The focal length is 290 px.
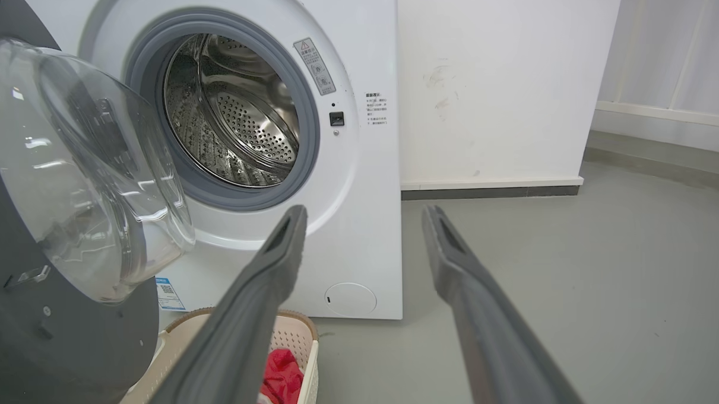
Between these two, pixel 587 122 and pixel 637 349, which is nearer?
pixel 637 349

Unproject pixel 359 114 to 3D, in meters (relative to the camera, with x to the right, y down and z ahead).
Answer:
(-0.001, -0.132, 0.438)

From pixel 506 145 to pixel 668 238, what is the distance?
0.546 meters

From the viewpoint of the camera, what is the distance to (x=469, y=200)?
1.129 m

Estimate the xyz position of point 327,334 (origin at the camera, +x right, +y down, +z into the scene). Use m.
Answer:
(-0.075, 0.308, 0.679)

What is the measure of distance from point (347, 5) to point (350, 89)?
108 mm

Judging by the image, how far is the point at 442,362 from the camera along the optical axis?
1.969 ft

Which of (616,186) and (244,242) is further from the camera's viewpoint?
(616,186)

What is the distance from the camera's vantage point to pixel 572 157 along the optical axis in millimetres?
1023

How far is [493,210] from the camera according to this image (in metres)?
1.063

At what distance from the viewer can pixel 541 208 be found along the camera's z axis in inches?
40.97

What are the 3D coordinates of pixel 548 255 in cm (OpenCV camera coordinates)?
(54.6, 15.4, 83.7)

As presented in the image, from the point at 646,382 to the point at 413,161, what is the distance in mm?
826

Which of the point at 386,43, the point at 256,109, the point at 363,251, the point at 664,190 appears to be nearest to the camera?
the point at 386,43

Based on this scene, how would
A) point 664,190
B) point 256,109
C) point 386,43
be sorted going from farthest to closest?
point 664,190 → point 256,109 → point 386,43

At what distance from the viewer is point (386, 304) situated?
642 millimetres

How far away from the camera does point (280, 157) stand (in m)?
0.906

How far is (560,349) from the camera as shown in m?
0.593

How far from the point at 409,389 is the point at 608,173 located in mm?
1264

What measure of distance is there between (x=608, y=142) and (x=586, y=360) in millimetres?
1270

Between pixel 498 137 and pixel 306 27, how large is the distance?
828 millimetres

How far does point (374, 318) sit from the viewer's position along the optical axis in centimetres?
67.2
